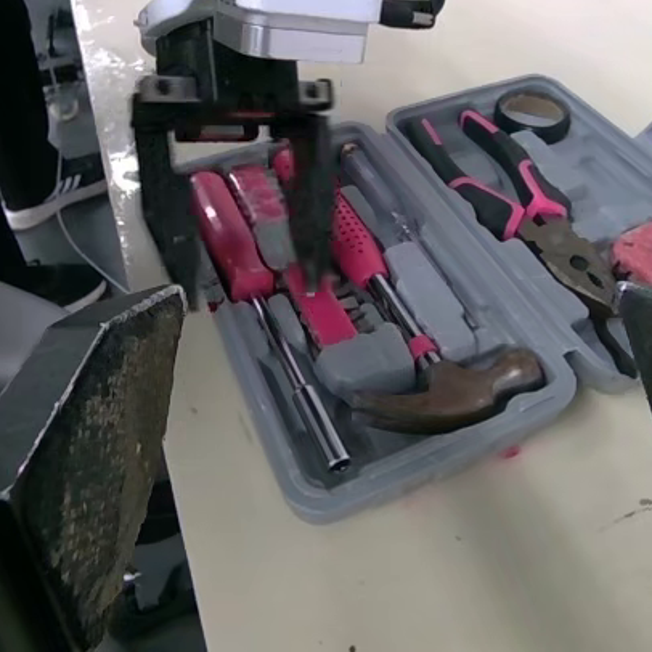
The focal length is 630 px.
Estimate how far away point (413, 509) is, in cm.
21.8
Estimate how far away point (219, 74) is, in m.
0.222
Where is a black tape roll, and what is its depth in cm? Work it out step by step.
Pixel: (524, 110)
Edge pixels: (496, 104), (569, 125)
Span in the image = √((569 − 496)² + (125 − 104)²) = 76 px
Real span ≈ 4.4 cm
Depth = focal length × real span ÷ span in the image = 630 × 4.4 ÷ 76 = 36.5 cm
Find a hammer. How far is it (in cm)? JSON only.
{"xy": [460, 395], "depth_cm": 23.7}
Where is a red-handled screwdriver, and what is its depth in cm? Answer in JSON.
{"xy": [224, 230], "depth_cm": 29.2}
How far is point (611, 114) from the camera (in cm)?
38.7
